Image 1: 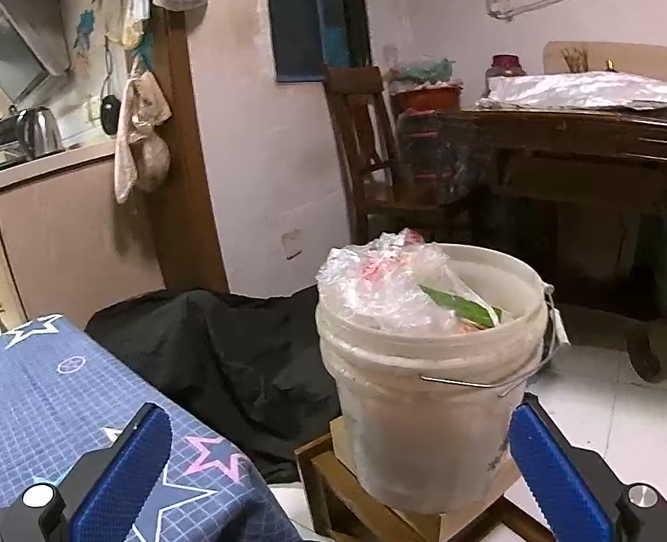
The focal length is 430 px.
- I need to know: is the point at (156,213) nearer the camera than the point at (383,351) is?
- No.
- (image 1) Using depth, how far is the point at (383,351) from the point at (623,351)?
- 117.6 cm.
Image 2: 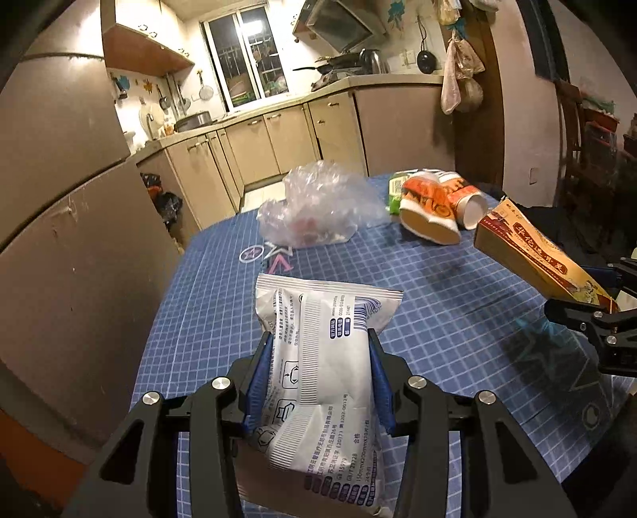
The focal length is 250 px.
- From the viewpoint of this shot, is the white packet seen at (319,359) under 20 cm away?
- Yes.
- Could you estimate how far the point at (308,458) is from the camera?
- 6.9 cm.
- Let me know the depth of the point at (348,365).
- 9.4 cm.
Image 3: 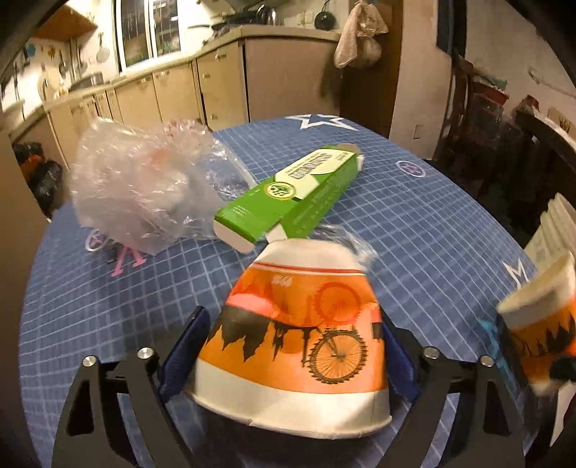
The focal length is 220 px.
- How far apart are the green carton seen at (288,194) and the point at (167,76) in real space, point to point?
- 226.6 cm.
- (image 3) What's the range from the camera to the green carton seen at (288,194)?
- 14.9 cm.
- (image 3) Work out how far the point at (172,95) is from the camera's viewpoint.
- 155.8 cm.
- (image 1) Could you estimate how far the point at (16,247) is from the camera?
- 98.1 cm.
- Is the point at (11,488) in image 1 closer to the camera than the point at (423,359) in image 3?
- No.
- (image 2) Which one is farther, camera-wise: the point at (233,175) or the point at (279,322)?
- The point at (233,175).
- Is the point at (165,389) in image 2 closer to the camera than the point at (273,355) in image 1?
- Yes.
